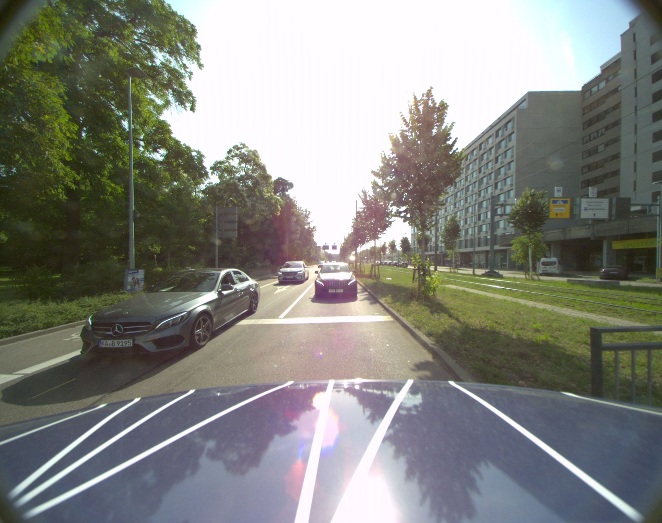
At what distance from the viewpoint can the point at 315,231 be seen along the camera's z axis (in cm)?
5687

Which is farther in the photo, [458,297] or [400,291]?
[400,291]

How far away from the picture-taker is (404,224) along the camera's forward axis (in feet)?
27.2

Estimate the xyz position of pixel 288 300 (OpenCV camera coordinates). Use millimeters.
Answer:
(-1900, 1564, 10097)

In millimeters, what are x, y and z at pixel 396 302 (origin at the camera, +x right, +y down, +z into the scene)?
(2338, 1400, 8463)

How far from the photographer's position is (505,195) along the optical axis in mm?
47761

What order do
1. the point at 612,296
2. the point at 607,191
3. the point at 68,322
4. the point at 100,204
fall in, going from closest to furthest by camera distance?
the point at 68,322, the point at 100,204, the point at 612,296, the point at 607,191

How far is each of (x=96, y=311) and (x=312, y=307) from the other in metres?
6.45

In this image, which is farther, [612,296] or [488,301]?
[612,296]

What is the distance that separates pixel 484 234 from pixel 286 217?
47.8m

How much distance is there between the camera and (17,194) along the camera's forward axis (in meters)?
7.04

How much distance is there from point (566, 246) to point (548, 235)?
11927 millimetres

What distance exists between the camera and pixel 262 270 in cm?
2381

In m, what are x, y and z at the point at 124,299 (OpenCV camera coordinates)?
(-7.09, 1.20, 7.94)

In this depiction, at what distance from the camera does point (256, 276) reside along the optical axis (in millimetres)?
21959

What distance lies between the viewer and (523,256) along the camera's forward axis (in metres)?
34.1

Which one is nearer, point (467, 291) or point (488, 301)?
point (488, 301)

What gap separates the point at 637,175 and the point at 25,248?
8590 centimetres

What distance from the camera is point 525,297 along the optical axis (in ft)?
34.1

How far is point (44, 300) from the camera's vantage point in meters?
7.92

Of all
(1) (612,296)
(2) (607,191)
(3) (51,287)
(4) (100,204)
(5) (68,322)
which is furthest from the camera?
(2) (607,191)

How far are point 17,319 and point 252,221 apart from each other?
23.2 metres

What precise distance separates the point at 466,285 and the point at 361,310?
33.5ft
